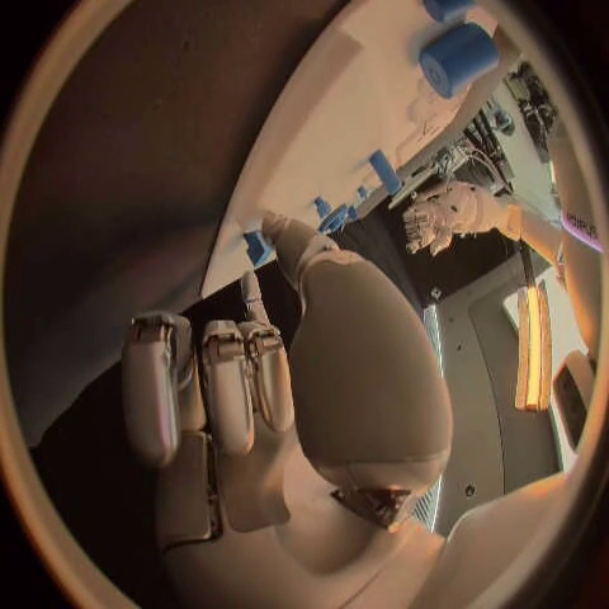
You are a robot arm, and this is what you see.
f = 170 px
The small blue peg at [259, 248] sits 0.127 m from the camera.
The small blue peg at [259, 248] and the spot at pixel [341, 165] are 0.085 m apart.
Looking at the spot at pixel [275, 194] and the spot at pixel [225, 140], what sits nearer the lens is the spot at pixel [225, 140].
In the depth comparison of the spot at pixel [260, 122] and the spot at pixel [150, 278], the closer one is the spot at pixel [260, 122].
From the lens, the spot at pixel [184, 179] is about 0.064 m away.
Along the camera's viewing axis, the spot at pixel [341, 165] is 0.119 m out.
